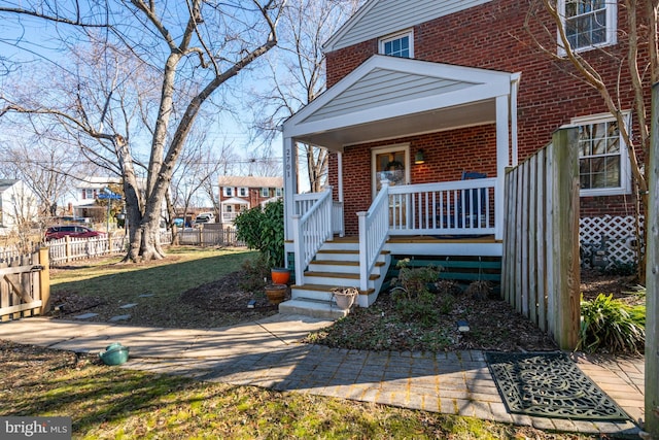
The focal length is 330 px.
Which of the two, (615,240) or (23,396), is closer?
(23,396)

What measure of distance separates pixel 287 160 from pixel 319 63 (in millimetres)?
14405

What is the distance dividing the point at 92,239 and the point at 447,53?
16780mm

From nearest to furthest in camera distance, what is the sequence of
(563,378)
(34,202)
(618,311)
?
(563,378)
(618,311)
(34,202)

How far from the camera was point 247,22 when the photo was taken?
8.20 m

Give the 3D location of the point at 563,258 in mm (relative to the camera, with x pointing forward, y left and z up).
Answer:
(3115, -2230, -363)

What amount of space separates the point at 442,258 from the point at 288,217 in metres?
3.29

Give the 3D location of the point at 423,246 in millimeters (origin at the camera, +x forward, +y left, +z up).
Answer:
(5691, -1639, -466)

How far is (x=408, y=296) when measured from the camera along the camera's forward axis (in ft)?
16.4

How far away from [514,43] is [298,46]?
13.8 metres

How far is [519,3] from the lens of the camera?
295 inches

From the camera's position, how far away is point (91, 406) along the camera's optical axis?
2.69 m

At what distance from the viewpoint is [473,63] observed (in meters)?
8.18

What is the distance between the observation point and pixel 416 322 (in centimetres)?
429

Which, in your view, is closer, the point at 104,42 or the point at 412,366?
the point at 412,366

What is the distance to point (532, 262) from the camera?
379cm

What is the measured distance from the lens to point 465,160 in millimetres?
7848

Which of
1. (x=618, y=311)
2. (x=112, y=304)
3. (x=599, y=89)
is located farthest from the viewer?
(x=112, y=304)

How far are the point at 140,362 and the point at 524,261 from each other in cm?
461

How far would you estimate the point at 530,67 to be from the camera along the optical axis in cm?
743

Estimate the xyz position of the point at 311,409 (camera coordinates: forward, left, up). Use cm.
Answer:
(250, 14, -145)

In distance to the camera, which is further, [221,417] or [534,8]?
[534,8]

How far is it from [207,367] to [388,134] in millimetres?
6588
